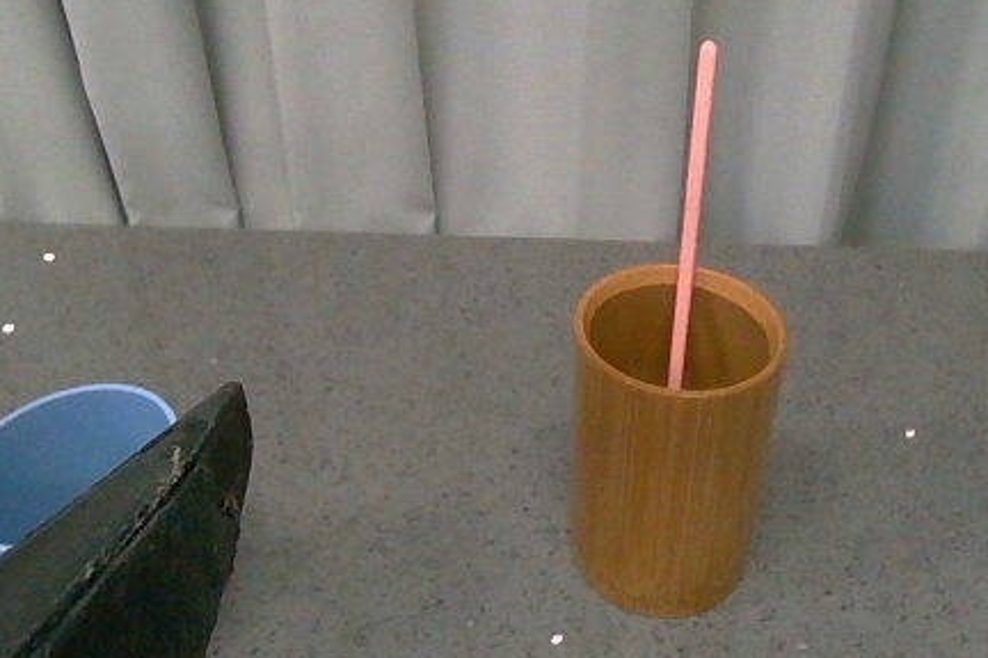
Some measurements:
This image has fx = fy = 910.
[request] How much do I need to move up or down, in my own frame, to center the gripper on the blue cup? In meters, please.
[reply] 0.192 m down
[request] How far is the salmon-pink chopstick displaced sideways from the gripper fingers? In meters, please.
[reply] 0.065 m to the right
[request] The blue cup sits on which side of the fingers, left or right?
[reply] left
[request] Tell me the along-axis distance from the gripper's tips to the blue cup. In meters, please.
[reply] 0.187 m
